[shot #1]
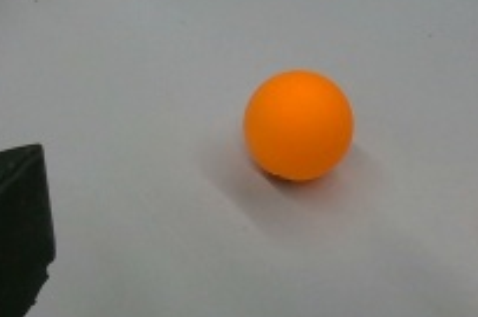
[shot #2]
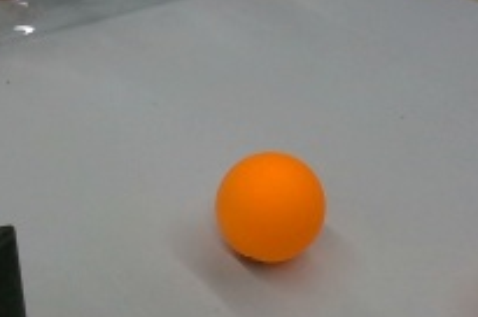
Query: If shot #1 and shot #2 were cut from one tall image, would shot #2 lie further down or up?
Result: up
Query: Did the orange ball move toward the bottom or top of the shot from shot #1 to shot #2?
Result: bottom
